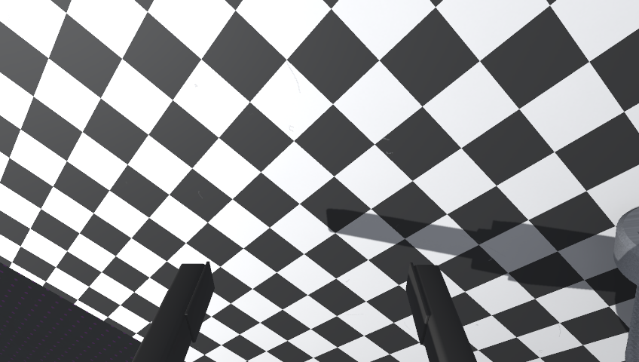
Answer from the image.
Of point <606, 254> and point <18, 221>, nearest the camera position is point <606, 254>.
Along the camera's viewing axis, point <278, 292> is 181 mm out.
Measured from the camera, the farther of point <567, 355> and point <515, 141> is point <567, 355>.
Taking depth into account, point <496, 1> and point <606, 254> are 106 mm apart.
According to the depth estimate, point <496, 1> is 94 mm from the camera.
